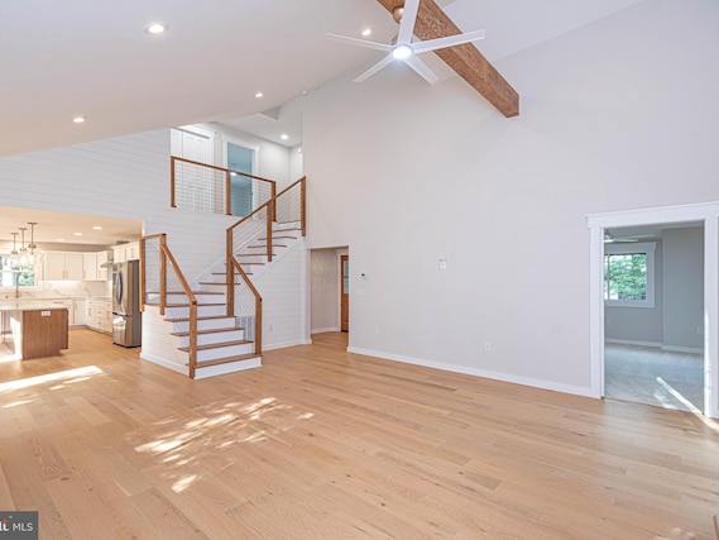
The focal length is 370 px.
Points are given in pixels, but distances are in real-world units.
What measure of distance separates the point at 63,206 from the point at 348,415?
218 inches

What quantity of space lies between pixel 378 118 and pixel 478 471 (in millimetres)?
5820

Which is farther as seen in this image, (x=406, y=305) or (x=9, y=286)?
(x=9, y=286)

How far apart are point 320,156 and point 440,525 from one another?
691 cm

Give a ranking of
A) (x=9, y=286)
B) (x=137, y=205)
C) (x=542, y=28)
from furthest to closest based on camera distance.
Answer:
(x=9, y=286) → (x=137, y=205) → (x=542, y=28)

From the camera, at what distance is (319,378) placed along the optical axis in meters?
5.24

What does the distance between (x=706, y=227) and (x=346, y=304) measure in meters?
7.46

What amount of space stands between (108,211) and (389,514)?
6471 millimetres

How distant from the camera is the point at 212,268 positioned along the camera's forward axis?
25.4 feet

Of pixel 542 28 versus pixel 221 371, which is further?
pixel 221 371

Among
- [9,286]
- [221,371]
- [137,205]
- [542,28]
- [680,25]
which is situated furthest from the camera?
[9,286]

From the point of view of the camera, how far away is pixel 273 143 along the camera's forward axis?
1085cm

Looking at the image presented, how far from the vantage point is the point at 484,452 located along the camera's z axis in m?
3.06

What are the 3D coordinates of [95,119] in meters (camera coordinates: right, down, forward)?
(-2.94, -1.67, 4.08)

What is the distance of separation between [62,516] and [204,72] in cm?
383

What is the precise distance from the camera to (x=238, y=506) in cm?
231

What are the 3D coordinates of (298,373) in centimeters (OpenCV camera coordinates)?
(-91, 155, 551)

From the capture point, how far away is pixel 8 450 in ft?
9.83

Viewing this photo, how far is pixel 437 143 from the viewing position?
5.85 m

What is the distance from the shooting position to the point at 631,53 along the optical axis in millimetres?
4215

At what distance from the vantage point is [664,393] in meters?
4.60

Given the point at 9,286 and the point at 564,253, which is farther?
the point at 9,286

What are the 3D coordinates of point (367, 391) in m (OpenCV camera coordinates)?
(0.09, 1.53, 4.67)
